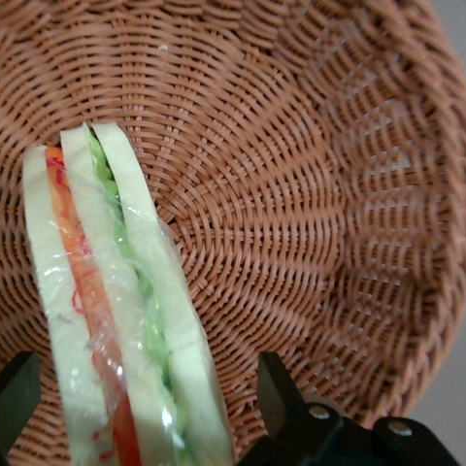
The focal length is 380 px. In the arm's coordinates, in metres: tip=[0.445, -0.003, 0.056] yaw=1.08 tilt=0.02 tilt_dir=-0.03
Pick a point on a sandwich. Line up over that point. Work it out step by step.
Sandwich: pixel (143, 403)
Where the gripper would land: (151, 358)
Offset right in the image ≈ 0.000 m
Offset up in the image ≈ 0.008 m (as if seen from straight overhead; perspective puts the point's pixel below the landing spot)
Image right, in the arm's axes = (cos(yaw), sin(yaw)) = (cos(1.08), sin(1.08)) = (0.471, 0.882)
Image up, in the arm's axes = (-sin(yaw), cos(yaw)) = (-0.882, 0.471)
Move = offset right · image right + offset up · image up = 0.000 · (0.471, 0.882) + 0.008 · (-0.882, 0.471) = (-0.007, 0.004) m
New position = tip + move = (0.445, -0.003) + (-0.007, 0.004) = (0.438, 0.001) m
Distance to move = √((-0.007)² + 0.004²) = 0.008 m
Already lined up (within 0.02 m)? 0.008 < 0.02, so yes
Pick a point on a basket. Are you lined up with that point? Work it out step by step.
Basket: pixel (303, 131)
Where the gripper would land: (151, 358)
Offset right in the image ≈ 0.075 m
Offset up in the image ≈ 0.099 m
Image right, in the arm's axes = (cos(yaw), sin(yaw)) = (cos(1.08), sin(1.08)) = (0.471, 0.882)
Image up, in the arm's axes = (-sin(yaw), cos(yaw)) = (-0.882, 0.471)
Move = offset right · image right + offset up · image up = 0.075 · (0.471, 0.882) + 0.099 · (-0.882, 0.471) = (-0.052, 0.113) m
New position = tip + move = (0.445, -0.003) + (-0.052, 0.113) = (0.393, 0.110) m
Distance to move = √((-0.052)² + 0.113²) = 0.124 m
Lined up (within 0.02 m)? 0.124 ≥ 0.02, so no
